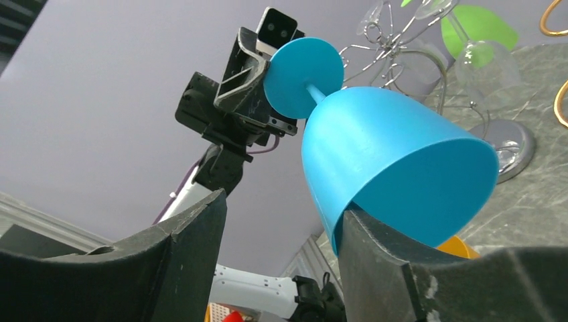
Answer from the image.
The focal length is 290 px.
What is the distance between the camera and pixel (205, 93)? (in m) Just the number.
0.379
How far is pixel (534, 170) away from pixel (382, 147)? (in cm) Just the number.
54.0
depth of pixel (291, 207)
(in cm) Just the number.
87.7
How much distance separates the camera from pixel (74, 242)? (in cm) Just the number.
72.3
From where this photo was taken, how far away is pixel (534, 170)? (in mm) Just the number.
497
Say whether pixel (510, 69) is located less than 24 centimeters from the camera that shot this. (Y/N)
N
